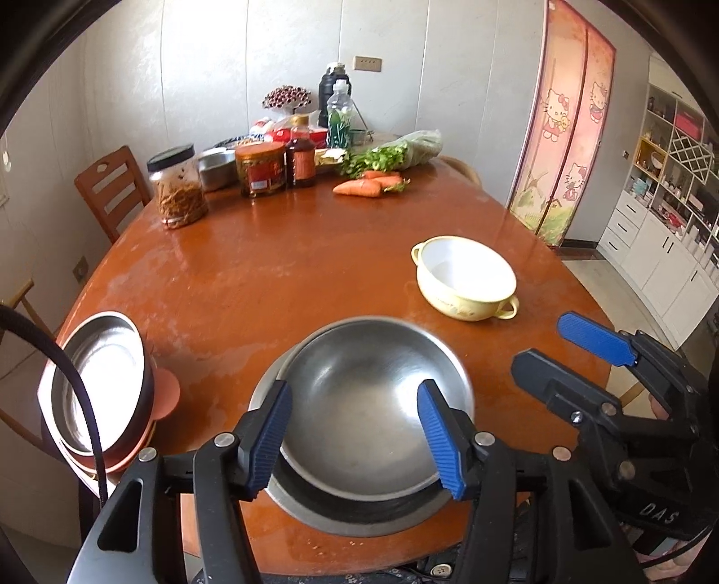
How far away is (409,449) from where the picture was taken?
156mm

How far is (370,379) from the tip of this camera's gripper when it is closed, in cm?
5.8

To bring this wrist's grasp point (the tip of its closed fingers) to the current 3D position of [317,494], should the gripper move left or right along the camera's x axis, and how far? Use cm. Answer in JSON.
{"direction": "left", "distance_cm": 2.2}

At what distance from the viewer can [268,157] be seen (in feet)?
1.437

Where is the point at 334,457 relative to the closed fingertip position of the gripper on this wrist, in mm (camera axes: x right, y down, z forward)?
(-13, 52, 20)

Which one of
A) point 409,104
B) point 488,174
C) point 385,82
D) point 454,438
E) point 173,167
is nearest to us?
point 454,438

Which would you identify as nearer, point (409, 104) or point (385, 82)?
point (385, 82)

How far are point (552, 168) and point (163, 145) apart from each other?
2.344 metres

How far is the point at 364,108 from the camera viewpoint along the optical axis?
101.2 centimetres

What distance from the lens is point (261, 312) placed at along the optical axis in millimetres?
279

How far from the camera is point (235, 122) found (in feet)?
3.017

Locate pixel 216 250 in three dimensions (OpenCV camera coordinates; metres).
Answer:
(-0.204, -0.092, 0.357)

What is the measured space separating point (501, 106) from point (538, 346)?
60.64 inches

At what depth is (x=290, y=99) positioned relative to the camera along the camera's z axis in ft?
2.636

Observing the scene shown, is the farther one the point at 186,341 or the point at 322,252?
the point at 322,252

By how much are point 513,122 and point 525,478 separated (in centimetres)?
179.8

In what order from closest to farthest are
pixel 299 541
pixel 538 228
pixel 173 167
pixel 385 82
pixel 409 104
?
pixel 299 541, pixel 173 167, pixel 385 82, pixel 409 104, pixel 538 228

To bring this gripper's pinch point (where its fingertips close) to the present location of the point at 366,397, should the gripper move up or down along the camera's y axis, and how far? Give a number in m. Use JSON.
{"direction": "down", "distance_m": 0.022}

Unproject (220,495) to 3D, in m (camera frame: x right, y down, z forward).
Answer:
(-0.034, 0.045, 0.052)

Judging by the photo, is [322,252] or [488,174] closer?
[322,252]

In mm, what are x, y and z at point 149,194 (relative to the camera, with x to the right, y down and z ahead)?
(-1032, -596, 993)

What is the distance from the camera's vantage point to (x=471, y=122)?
1.124 m

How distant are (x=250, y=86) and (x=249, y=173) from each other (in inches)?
32.56

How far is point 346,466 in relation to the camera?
147 mm

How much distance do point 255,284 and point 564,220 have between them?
247.9 cm

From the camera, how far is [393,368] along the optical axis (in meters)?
0.187

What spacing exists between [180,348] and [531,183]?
205.6cm
